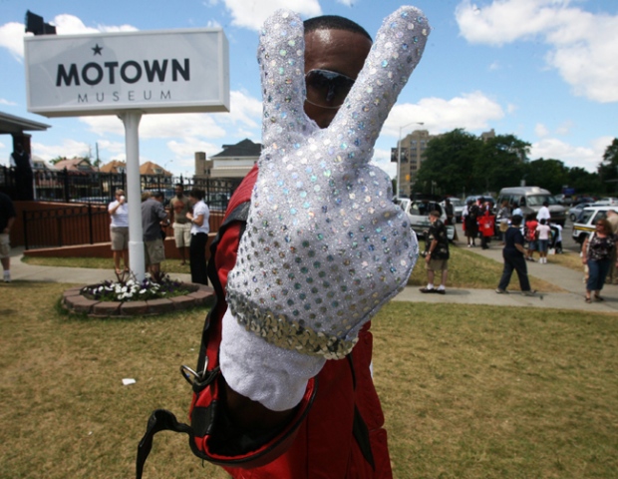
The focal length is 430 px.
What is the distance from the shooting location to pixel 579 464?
3.10 metres

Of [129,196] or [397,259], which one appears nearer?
[397,259]

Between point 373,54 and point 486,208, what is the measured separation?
17177mm

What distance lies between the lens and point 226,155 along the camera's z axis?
49.1m

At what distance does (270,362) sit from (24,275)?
967 cm

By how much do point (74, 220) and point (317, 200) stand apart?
44.3 ft

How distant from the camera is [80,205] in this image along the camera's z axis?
42.5 feet

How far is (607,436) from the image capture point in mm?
3486

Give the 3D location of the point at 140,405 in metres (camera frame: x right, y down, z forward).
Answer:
(-1.41, 1.39, 3.63)

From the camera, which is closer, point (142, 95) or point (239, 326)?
point (239, 326)

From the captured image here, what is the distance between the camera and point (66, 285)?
781cm

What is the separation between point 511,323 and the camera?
652cm

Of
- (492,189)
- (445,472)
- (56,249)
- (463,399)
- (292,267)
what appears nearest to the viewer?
(292,267)

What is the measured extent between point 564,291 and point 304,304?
10.2 metres

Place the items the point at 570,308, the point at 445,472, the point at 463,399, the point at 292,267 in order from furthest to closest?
the point at 570,308, the point at 463,399, the point at 445,472, the point at 292,267

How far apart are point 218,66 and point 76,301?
381 centimetres

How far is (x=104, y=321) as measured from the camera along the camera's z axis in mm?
5621

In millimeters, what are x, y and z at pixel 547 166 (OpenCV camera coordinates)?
(42986, -13192, 78188)

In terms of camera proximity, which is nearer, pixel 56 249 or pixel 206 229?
pixel 206 229

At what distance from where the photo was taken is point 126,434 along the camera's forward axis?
3.21 metres

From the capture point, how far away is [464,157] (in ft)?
228

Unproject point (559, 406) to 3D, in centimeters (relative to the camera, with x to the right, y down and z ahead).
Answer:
(228, 152, 395)

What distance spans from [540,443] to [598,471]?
1.27ft
